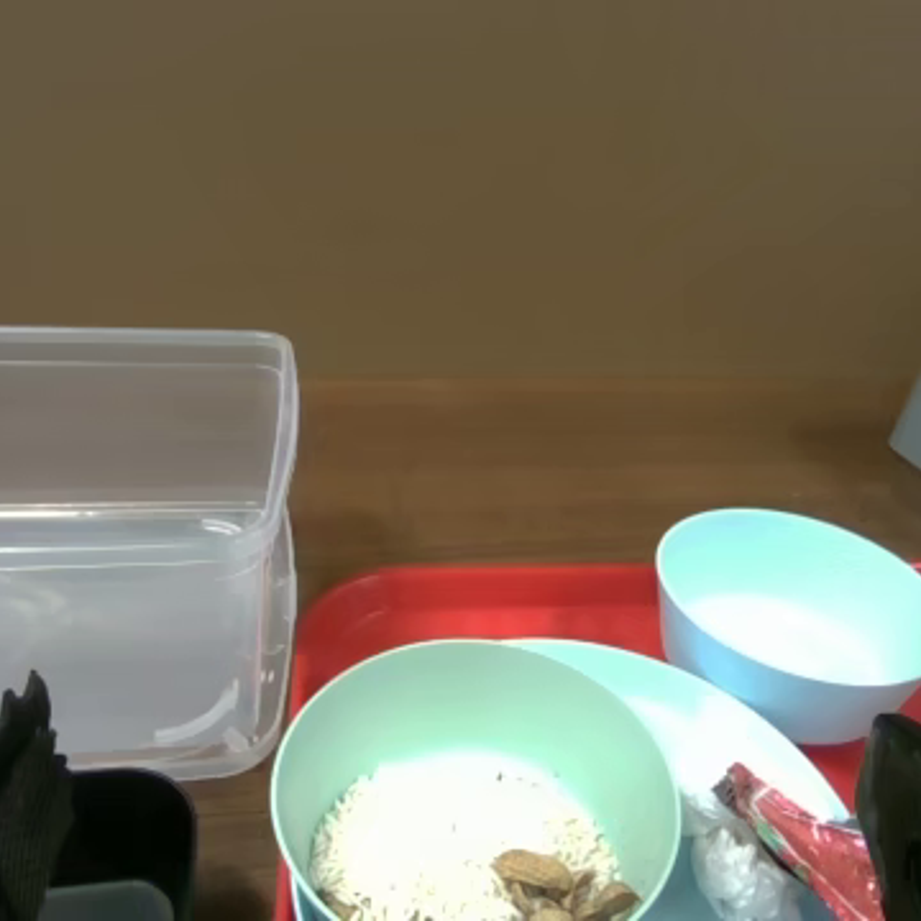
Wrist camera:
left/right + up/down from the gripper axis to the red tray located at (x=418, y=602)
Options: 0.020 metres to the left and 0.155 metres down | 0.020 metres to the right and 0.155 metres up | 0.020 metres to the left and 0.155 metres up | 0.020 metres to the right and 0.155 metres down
0.020 metres to the left and 0.155 metres down

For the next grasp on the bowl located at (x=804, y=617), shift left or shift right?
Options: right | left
right

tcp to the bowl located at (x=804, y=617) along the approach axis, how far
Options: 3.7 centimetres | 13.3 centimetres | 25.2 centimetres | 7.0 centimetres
25.2 centimetres

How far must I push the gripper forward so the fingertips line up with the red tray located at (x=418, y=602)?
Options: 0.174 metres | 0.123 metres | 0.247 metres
0.247 metres

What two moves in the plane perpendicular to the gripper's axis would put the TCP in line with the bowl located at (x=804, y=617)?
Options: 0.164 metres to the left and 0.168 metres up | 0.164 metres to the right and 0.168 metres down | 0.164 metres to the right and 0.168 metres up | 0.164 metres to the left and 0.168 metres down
0.164 metres to the right and 0.168 metres down

